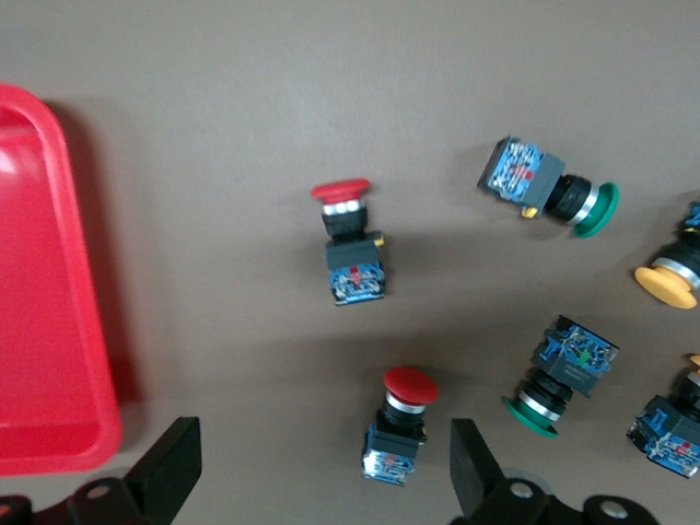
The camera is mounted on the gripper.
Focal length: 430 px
Query: what sideways move puts the gripper in line with the red button seen at (411, 387)? Round it. Write numbers in words.
Result: five centimetres right
Query: State whether the red tray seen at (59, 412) appears left or right of the gripper.
Result: left
Query: Is the red button seen at (411, 387) still farther away than 7.8 centimetres along the line the tool tip is pointing?
Result: yep
Query: Would the hand remain short of the red tray following a 30 centimetres forward move along its axis?
Result: nope
